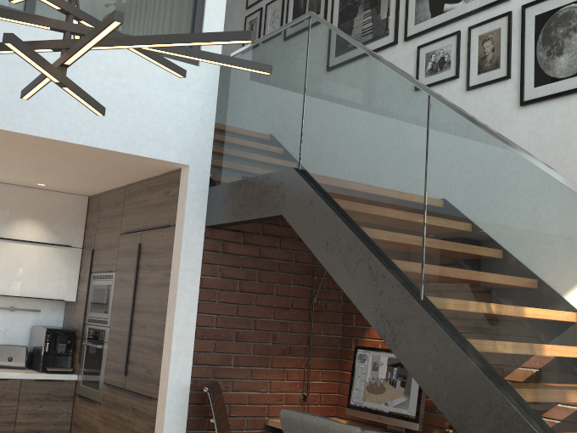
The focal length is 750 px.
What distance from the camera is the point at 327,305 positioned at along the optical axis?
560cm

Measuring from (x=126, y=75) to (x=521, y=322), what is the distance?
3.09m

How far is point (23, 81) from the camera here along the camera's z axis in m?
4.51

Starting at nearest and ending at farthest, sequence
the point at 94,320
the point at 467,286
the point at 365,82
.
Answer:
the point at 467,286 < the point at 365,82 < the point at 94,320

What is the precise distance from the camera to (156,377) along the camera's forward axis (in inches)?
198

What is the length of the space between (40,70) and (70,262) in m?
5.00

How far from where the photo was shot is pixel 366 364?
512cm

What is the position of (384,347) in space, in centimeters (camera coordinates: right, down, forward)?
(66, 90, 523)

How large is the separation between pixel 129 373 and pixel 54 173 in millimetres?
1632

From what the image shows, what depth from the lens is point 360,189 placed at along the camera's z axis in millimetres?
3785

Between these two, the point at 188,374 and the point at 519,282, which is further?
the point at 188,374

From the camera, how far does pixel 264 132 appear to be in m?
4.69

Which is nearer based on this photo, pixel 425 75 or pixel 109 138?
pixel 109 138

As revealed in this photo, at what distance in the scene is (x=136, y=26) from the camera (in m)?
4.99

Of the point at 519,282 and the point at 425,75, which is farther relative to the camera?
the point at 425,75

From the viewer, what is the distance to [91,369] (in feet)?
23.3

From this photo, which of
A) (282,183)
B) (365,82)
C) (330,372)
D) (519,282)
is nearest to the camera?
(519,282)

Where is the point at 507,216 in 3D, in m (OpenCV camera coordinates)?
(0.86, 0.00, 2.96)

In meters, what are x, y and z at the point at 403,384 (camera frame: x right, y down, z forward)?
(0.72, 1.05, 4.78)

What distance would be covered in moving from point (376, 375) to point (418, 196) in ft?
6.44

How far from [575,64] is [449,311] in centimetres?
185

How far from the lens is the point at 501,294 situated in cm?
294

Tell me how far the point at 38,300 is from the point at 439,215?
463 cm
